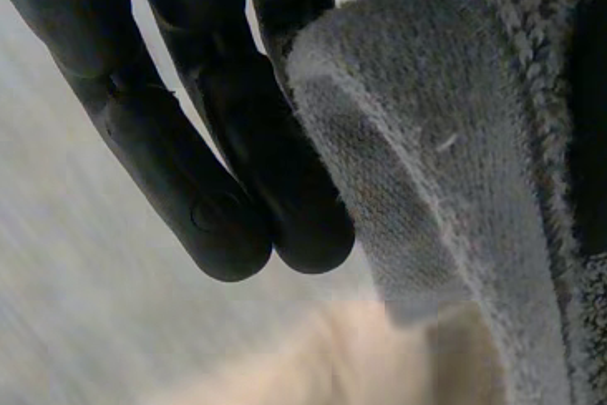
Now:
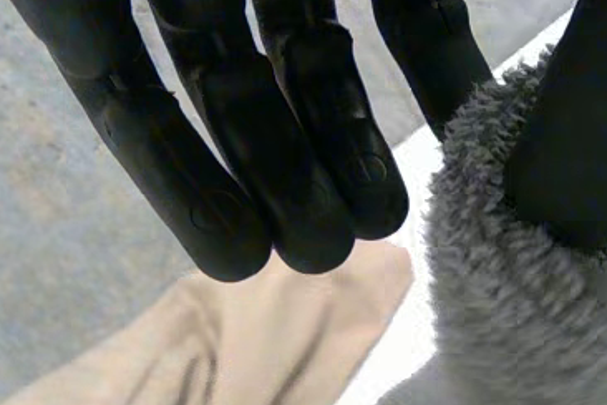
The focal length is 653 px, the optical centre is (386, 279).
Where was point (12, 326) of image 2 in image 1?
[150, 316]
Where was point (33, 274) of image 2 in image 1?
[174, 271]
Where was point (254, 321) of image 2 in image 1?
[378, 349]
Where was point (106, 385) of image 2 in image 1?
[234, 395]
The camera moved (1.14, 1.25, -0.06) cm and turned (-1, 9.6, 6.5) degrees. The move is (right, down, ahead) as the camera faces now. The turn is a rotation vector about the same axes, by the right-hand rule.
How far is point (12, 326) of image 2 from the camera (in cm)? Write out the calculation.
Same point in image 1: (150, 316)
Lens distortion: small
With the camera's turn undone = (150, 316) rotated by (1, -9.6, -6.5) degrees = (23, 342)
Shift in y = 342 - 326 = 16 px
Pixels from centre = 342 - 279 = 63 px
Depth = (focal length × move down - pixels from centre × move ahead) / shift = (653 × 1.25 - 63 × (-0.06)) / 16 = (816.25 - (-3.78)) / 16 = 820.03 / 16 = 51.3 cm
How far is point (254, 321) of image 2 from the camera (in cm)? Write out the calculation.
Same point in image 1: (378, 349)
Lens distortion: small
With the camera's turn undone = (378, 349) rotated by (1, -9.6, -6.5) degrees = (275, 345)
Shift in y = 345 - 321 = 24 px
Pixels from centre = 345 - 279 = 66 px
Depth = (focal length × move down - pixels from centre × move ahead) / shift = (653 × 1.25 - 66 × (-0.06)) / 24 = (816.25 - (-3.96)) / 24 = 820.21 / 24 = 34.2 cm
